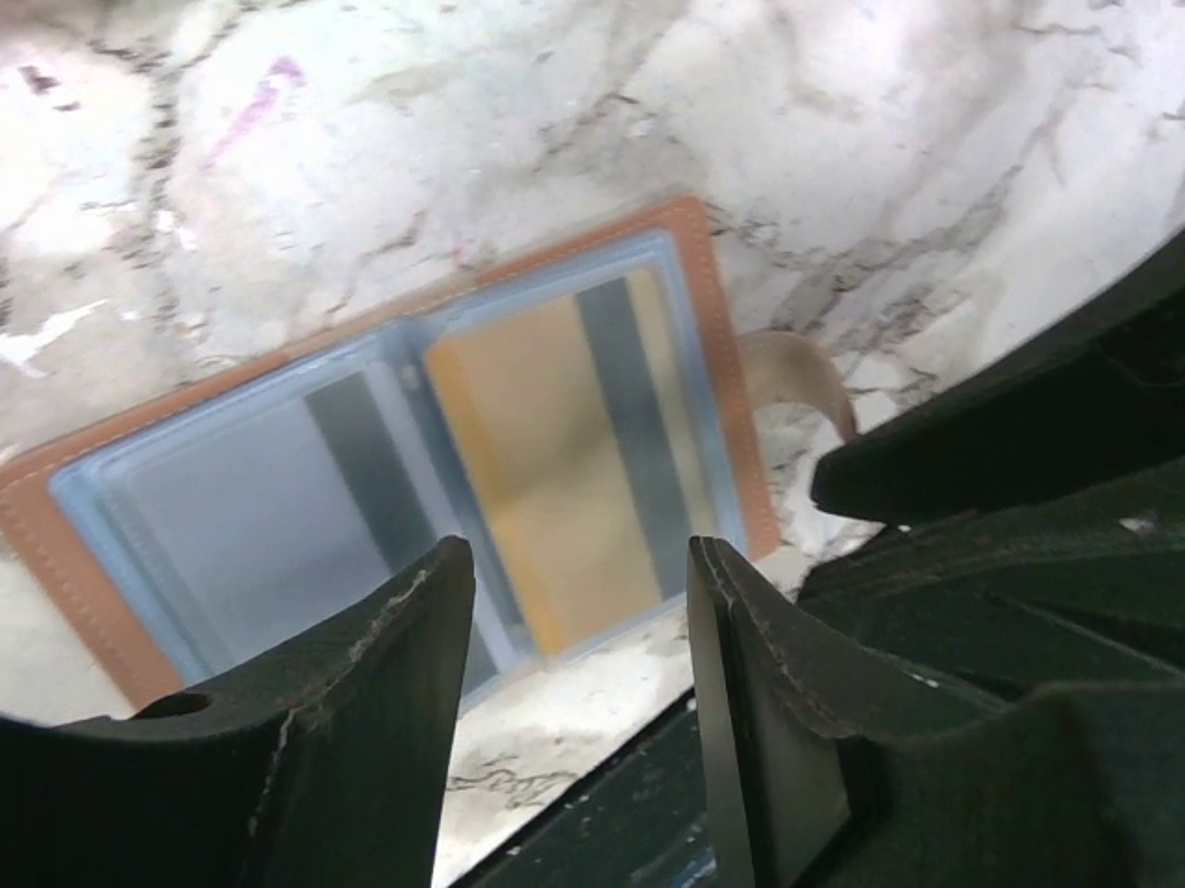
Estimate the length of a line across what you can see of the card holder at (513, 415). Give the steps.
True size ≈ 18.5 cm
Edges: (88, 642), (813, 347)
Apparent size = sqrt((813 - 88)^2 + (642 - 347)^2) = 783 px
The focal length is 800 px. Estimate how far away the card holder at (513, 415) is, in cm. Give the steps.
Depth = focal length * true size / apparent size = 800 * 18.5 / 783 = 18.9 cm
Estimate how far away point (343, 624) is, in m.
0.099
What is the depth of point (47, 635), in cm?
15.9
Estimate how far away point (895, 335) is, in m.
0.243
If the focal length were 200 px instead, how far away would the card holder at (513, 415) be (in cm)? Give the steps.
Depth = focal length * true size / apparent size = 200 * 18.5 / 783 = 4.7 cm
